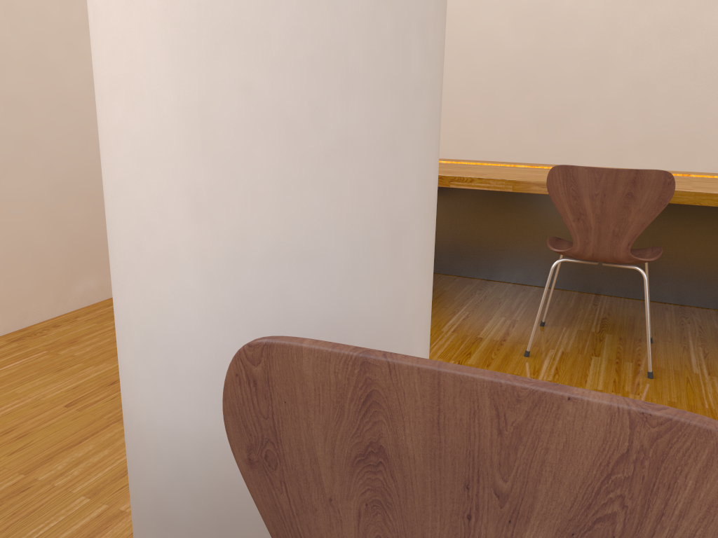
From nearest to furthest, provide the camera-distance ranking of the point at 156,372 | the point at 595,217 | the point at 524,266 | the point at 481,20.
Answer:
1. the point at 156,372
2. the point at 595,217
3. the point at 524,266
4. the point at 481,20

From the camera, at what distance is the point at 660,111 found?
14.2 ft

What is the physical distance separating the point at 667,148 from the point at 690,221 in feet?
5.98

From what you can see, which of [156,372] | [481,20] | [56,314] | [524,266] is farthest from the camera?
[481,20]

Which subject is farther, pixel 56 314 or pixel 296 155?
pixel 56 314

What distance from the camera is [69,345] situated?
2.28m

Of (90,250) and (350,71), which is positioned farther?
(90,250)

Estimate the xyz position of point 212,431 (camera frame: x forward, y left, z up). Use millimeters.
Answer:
(692, 163, -181)

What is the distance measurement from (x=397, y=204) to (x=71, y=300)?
233cm

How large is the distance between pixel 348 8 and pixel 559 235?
8.63 ft

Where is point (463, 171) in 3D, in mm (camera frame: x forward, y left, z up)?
(2576, -434, 402)

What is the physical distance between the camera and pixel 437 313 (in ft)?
8.86

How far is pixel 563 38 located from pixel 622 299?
2368 millimetres

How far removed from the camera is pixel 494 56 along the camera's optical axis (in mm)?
4690

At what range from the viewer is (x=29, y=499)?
140 centimetres

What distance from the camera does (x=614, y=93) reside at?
4.41 m

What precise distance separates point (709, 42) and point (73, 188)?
157 inches

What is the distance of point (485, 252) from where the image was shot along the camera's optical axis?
321 cm

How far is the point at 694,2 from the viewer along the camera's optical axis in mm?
4098

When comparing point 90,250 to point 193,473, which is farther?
point 90,250

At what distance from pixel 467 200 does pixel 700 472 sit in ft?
9.42

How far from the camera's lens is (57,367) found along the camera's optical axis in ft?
6.84

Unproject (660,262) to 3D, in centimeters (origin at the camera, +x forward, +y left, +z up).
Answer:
(287, -139, 3)
